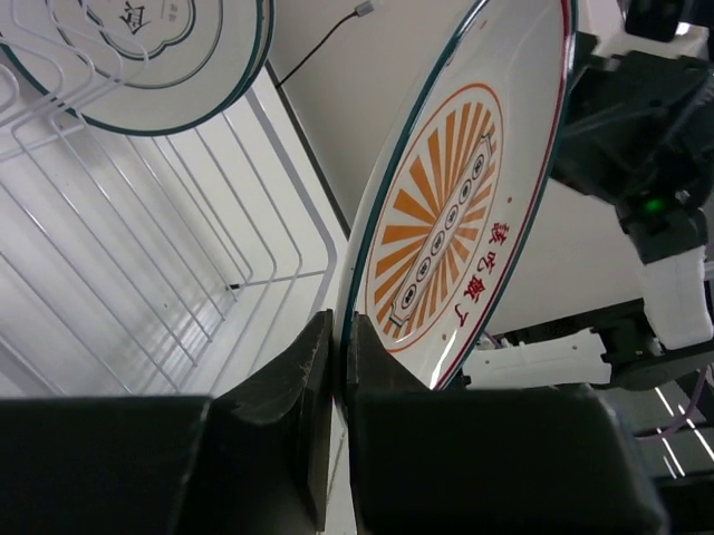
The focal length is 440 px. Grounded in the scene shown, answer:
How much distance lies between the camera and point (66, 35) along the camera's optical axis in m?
0.304

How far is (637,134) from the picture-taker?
28.3 centimetres

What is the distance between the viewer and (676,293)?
486mm

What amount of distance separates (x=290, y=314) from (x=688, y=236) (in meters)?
0.435

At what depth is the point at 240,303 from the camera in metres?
0.472

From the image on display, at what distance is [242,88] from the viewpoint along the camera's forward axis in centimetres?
33.2

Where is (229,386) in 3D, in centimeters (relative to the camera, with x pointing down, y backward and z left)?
(11.3, -41.5, 12.6)

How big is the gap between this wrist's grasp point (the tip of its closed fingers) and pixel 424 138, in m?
0.069

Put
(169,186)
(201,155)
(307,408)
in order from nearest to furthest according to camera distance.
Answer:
(307,408), (169,186), (201,155)

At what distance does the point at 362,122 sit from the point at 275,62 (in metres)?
0.224

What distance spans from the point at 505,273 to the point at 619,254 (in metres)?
0.848

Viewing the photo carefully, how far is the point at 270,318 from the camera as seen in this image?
20.38 inches

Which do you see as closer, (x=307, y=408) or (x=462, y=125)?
(x=307, y=408)

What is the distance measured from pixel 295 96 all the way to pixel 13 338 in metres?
0.825

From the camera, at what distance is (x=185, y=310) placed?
0.392 metres

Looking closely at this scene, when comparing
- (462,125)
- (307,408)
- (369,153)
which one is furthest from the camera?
(369,153)

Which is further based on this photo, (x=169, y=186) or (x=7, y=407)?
(x=169, y=186)

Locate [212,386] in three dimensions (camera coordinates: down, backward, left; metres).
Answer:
(0.107, -0.393, 0.134)

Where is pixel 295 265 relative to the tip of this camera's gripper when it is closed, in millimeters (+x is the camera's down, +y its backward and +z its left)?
(-21, -467, 86)

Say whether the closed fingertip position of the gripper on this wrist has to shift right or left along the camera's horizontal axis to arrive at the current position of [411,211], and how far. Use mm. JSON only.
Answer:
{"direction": "right", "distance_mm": 25}

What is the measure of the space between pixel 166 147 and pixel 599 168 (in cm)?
38.6

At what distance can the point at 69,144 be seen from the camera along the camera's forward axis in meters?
0.331

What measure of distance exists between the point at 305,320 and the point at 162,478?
56.8 centimetres

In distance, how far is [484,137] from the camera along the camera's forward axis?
0.192 meters

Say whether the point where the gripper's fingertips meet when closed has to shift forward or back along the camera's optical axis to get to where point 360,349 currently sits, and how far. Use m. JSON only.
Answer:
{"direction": "back", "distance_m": 0.043}

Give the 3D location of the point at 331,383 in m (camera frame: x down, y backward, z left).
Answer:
(0.032, -0.122, 0.008)

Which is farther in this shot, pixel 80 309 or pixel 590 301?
pixel 590 301
